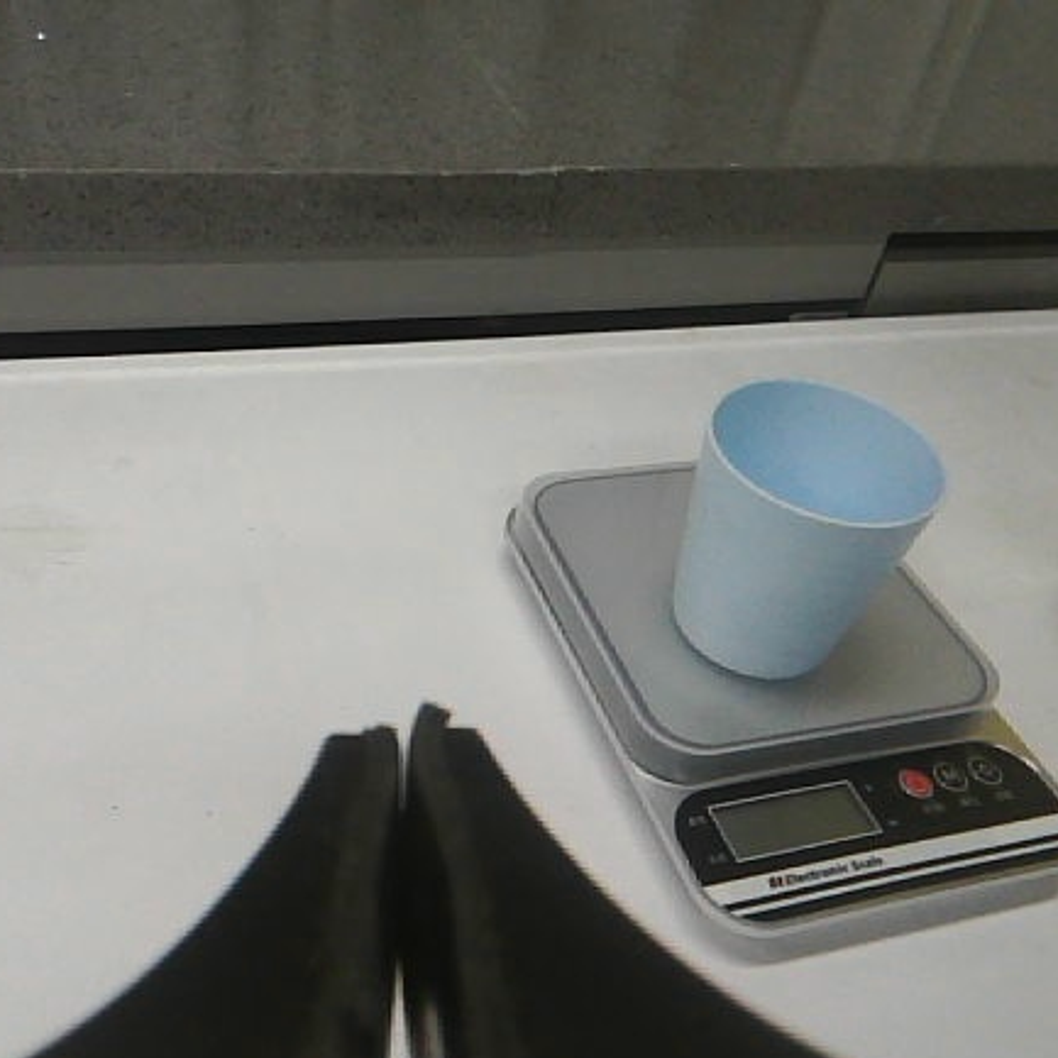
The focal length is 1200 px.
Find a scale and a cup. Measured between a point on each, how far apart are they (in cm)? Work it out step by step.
Scale: pixel (829, 795), depth ≈ 40.0 cm
Cup: pixel (814, 487), depth ≈ 42.1 cm
Offset across the image ≈ 10.3 cm
Depth offset = 42.1 − 40.0 = 2.1 cm
Total distance = √(offset across the image² + depth offset²) = √(10.3² + 2.1²) = 10.5 cm
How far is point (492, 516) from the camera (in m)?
0.526
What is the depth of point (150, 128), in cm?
56.1
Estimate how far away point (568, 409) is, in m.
0.596
